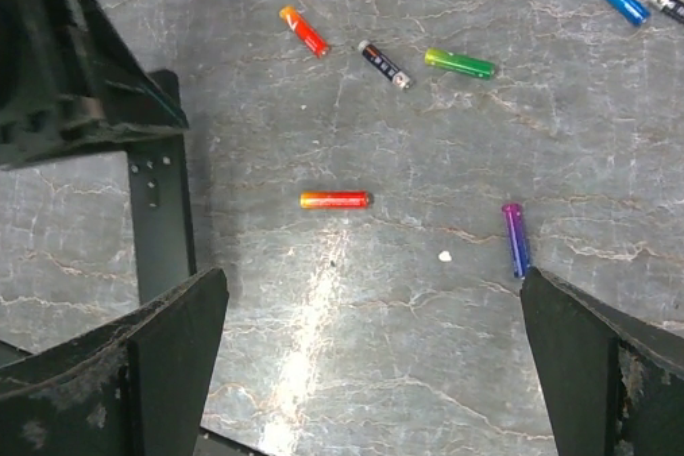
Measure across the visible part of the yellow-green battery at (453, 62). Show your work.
Real span ≈ 4.3 cm
Edge pixels: (425, 55), (493, 72)
Span in the image = √((493 - 425)² + (72 - 55)²) = 70 px
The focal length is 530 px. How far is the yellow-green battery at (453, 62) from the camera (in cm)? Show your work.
Distance from the camera = focal length × real span / span in the image = 530 × 4.3 / 70 = 32.6 cm
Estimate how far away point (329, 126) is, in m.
0.345
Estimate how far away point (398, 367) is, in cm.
31.5
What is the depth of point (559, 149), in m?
0.313
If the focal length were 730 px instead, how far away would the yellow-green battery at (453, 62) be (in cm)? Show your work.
Distance from the camera = focal length × real span / span in the image = 730 × 4.3 / 70 = 44.8 cm
